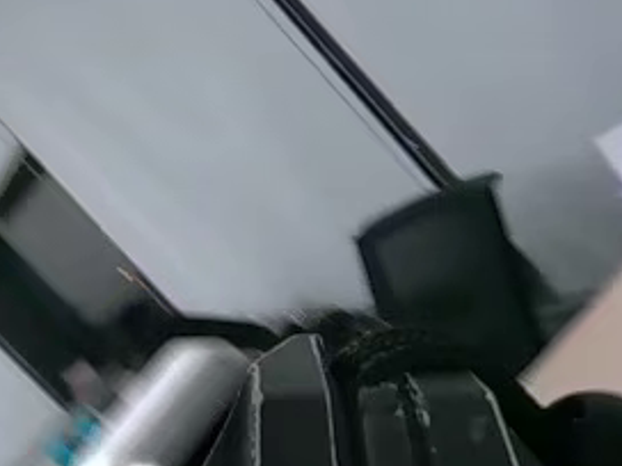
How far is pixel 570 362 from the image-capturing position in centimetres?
70.4

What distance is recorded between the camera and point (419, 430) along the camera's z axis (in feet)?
0.257

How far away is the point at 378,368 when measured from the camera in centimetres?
9.0

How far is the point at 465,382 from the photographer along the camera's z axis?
8.6 cm
